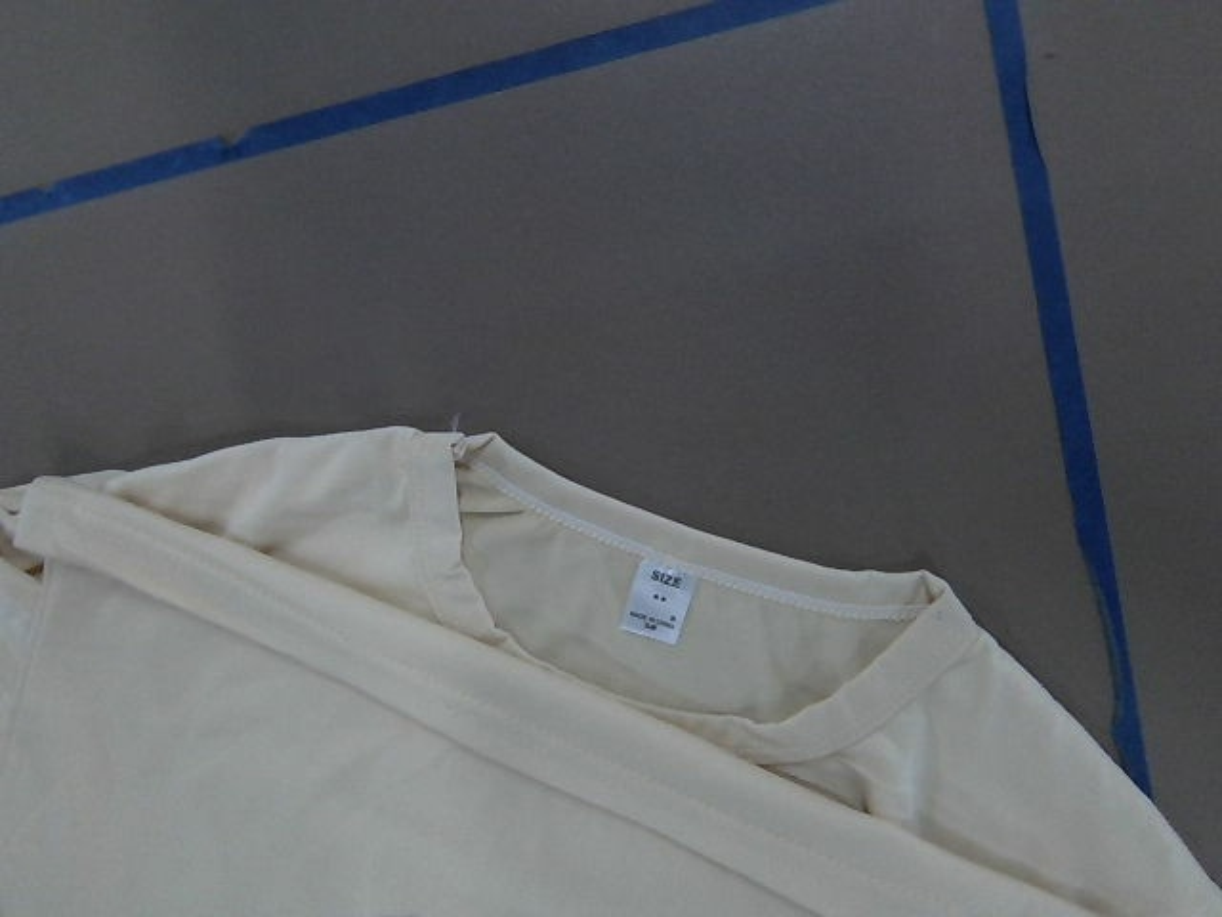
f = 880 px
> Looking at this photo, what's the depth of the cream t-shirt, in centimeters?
The image puts the cream t-shirt at a depth of 31.4 cm.
